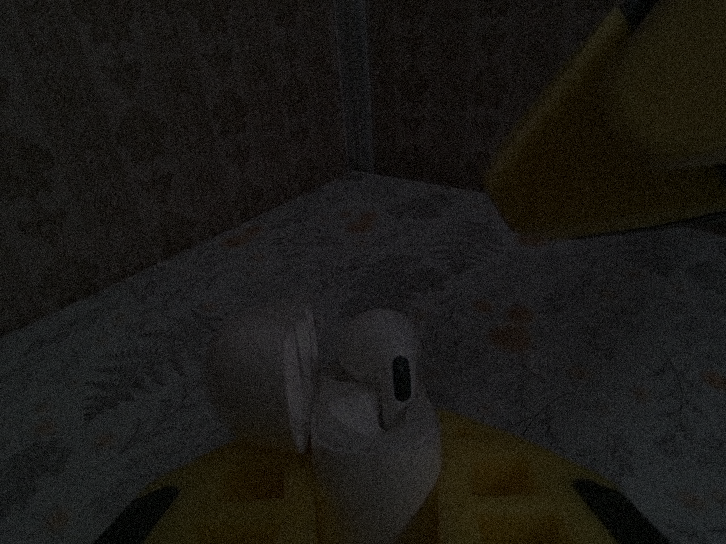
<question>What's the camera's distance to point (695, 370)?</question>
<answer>36.6 centimetres</answer>
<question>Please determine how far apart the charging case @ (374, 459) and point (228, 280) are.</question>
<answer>51.3 centimetres</answer>
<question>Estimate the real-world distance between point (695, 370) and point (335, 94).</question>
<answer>70.4 centimetres</answer>
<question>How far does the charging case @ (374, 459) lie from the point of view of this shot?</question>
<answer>5.9 centimetres</answer>
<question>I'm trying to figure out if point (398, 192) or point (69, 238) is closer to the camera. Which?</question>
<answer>point (69, 238)</answer>
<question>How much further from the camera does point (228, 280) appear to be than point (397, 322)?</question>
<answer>45.9 centimetres</answer>
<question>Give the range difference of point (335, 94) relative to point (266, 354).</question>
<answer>76.4 centimetres</answer>
